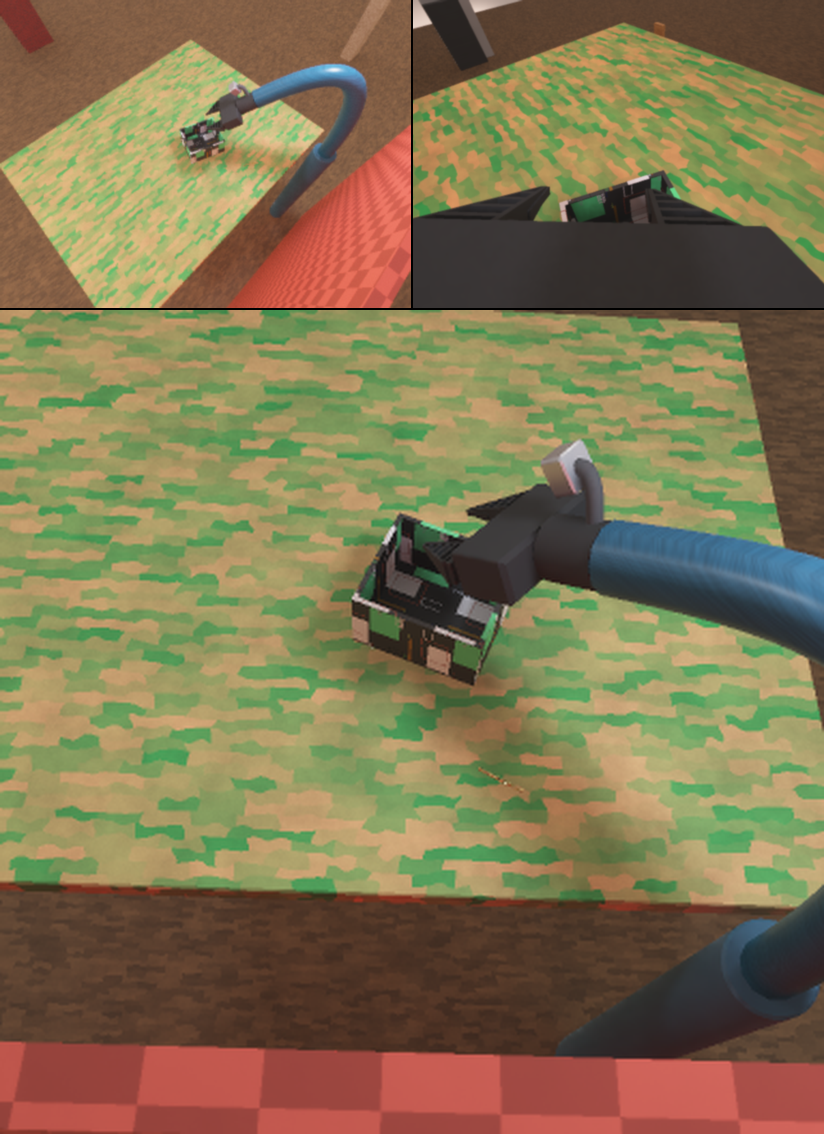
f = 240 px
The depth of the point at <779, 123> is 426 millimeters.
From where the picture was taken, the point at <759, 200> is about 326 millimeters away.
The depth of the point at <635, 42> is 711 millimeters.
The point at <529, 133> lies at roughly 466 millimeters from the camera.
